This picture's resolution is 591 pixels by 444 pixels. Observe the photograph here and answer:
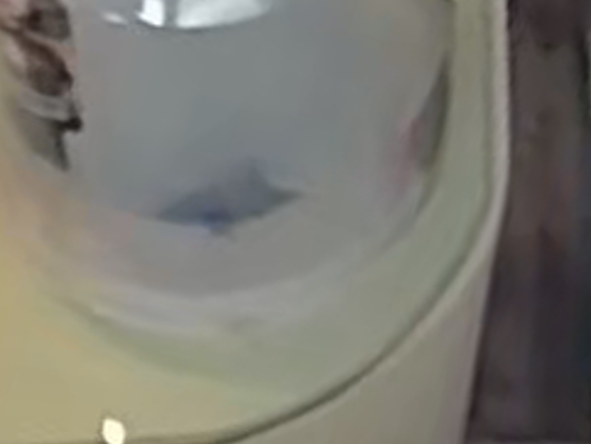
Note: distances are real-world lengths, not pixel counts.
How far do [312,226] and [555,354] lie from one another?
2.091 feet

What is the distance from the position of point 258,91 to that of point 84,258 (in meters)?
0.10

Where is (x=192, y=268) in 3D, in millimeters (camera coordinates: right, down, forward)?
(-39, 18, 730)

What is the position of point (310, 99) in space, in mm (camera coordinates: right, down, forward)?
(5, -45, 702)

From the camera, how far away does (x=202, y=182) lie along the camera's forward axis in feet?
2.36

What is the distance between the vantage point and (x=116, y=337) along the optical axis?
747mm

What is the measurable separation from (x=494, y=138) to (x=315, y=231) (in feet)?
0.32

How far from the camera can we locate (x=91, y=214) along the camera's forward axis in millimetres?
728

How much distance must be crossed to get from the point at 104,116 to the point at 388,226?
0.376ft

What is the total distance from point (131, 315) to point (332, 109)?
0.370 ft

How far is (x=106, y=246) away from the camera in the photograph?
28.63 inches

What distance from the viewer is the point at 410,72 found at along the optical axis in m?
0.69

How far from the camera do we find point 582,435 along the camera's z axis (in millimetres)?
1298

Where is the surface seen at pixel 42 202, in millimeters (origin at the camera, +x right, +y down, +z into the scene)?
(-97, -8, 728)

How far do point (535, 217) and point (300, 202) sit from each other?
2.224 feet

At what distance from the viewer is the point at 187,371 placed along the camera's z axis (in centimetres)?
74.6

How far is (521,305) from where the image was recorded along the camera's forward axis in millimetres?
1345

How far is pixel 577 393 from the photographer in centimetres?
131.3
